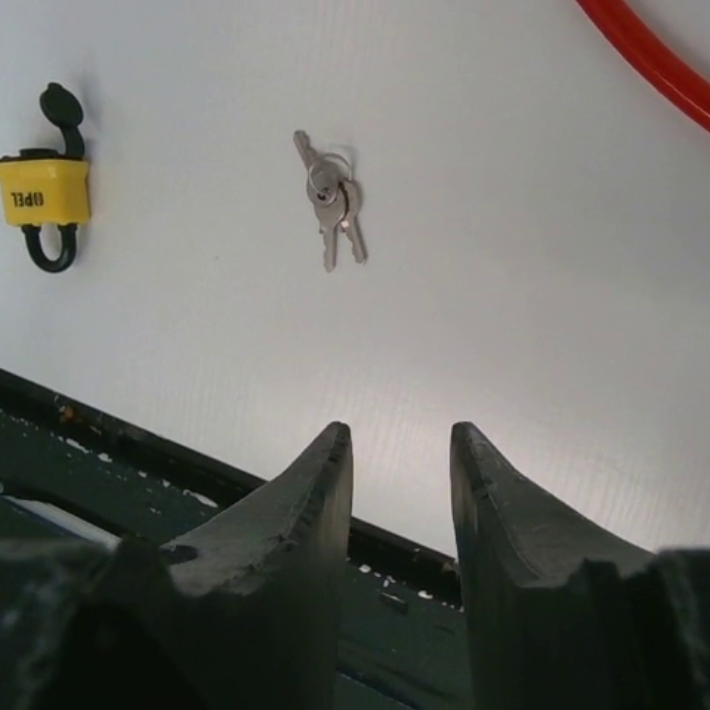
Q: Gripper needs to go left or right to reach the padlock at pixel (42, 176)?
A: left
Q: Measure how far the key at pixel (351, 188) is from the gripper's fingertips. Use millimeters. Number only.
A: 177
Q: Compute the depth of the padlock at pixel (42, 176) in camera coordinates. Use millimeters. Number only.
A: 341
